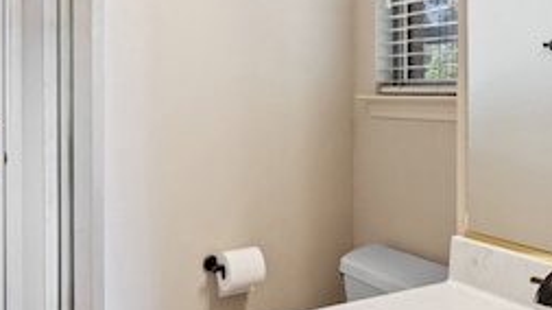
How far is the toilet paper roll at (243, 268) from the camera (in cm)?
197.1
